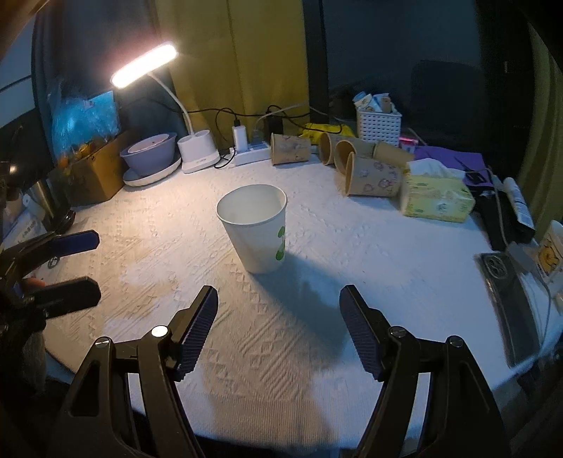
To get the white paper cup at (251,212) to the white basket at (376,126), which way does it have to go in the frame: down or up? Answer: Up.
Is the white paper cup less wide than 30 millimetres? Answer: No.
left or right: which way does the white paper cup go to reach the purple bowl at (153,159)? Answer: Left.
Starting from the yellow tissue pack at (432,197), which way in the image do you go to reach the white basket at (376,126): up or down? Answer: Up.
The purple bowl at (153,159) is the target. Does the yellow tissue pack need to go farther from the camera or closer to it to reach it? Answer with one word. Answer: Farther.
